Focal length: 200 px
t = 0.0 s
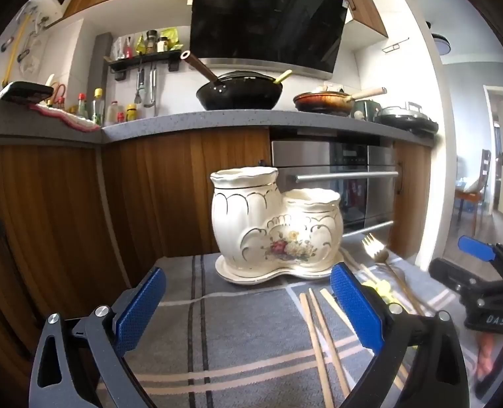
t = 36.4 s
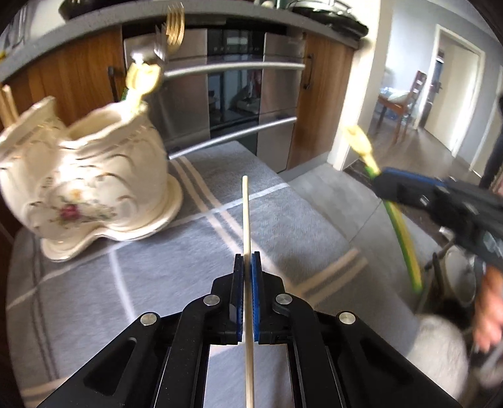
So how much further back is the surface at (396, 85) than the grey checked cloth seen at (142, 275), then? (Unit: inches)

73.3 inches

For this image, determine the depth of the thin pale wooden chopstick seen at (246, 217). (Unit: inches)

6.1 inches

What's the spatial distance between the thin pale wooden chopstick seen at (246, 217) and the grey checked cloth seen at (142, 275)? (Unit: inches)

4.2 inches

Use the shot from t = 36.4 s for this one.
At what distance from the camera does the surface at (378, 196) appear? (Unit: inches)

4.5 inches

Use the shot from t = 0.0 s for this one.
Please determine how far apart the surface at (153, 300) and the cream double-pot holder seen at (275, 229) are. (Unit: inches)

6.7 inches

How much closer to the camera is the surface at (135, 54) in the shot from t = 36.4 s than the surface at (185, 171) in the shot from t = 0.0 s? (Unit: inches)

14.8 inches

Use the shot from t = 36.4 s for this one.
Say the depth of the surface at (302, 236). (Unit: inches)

7.7 inches

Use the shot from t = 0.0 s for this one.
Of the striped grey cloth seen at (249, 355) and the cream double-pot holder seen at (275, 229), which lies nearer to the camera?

The striped grey cloth

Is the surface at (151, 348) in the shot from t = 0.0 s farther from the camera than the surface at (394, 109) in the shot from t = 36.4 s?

No

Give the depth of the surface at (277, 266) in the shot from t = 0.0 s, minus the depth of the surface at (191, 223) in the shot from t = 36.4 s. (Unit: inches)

2.4 inches

